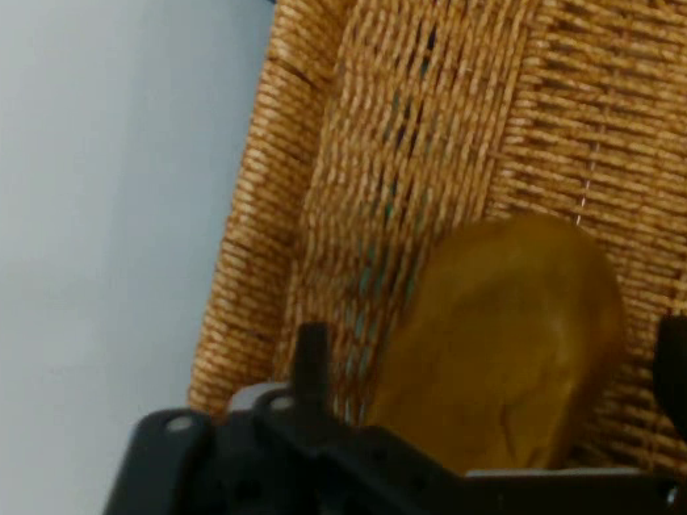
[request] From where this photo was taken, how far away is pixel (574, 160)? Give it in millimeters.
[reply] 229
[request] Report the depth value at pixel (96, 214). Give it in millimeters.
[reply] 312
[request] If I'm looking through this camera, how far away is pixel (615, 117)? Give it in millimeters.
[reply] 224
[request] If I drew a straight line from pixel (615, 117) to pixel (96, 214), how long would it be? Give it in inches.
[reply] 7.7
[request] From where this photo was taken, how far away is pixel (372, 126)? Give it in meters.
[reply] 0.221
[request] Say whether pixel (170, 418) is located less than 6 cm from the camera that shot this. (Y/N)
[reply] N.
